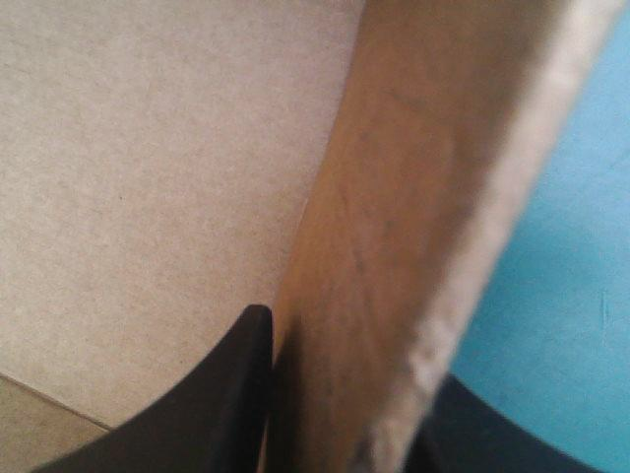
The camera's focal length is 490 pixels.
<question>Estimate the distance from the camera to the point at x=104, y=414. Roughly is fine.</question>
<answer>Maybe 18 cm.</answer>
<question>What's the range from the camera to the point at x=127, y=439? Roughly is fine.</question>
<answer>Maybe 7 cm.</answer>
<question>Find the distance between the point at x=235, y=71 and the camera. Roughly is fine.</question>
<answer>Close to 14 cm.</answer>
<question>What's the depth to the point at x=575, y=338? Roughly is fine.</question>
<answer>Looks like 14 cm.</answer>
